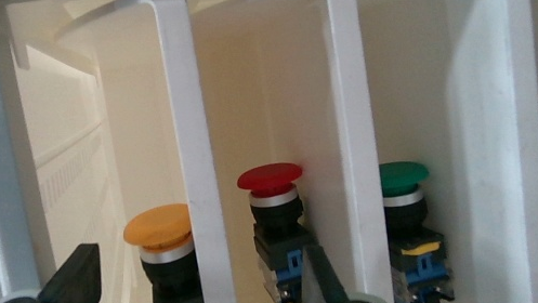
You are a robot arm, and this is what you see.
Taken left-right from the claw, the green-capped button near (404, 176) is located 11.0 cm right.
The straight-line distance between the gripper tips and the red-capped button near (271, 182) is 8.6 cm.
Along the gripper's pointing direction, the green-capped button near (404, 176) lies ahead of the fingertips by 7.3 cm.
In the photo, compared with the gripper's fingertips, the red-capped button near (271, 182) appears higher.
